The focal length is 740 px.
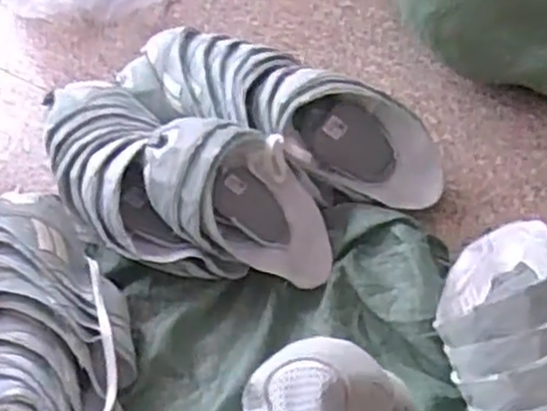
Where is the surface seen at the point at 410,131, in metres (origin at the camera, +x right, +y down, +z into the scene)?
(0.189, -0.102, 1.011)

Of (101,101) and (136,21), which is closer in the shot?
(101,101)

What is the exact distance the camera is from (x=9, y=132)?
120.9 cm

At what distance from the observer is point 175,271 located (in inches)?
37.51

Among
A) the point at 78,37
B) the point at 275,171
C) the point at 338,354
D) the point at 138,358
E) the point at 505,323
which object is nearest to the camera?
the point at 338,354

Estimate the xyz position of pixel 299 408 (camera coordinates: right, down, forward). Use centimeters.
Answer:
(1.5, 11.6, 42.1)

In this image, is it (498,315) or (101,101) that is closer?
(498,315)

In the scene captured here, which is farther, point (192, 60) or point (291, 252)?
point (192, 60)

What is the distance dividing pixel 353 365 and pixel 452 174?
0.682 m

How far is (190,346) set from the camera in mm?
922

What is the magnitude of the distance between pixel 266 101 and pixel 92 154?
24.8 centimetres

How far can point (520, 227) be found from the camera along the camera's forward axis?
93.4cm

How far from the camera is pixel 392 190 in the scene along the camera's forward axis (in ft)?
3.408

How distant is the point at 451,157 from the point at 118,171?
1.649ft

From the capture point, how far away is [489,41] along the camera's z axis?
1036mm

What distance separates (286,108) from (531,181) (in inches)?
14.75

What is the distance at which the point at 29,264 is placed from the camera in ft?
2.856

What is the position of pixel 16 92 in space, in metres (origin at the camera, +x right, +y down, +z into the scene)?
(-0.446, -0.196, 1.281)

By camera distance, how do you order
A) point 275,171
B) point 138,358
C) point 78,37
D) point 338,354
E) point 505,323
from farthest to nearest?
point 78,37
point 275,171
point 138,358
point 505,323
point 338,354

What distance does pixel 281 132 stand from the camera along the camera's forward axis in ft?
3.303

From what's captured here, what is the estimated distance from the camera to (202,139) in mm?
903

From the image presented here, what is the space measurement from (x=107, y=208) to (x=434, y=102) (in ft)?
1.830

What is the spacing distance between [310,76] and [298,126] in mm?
75
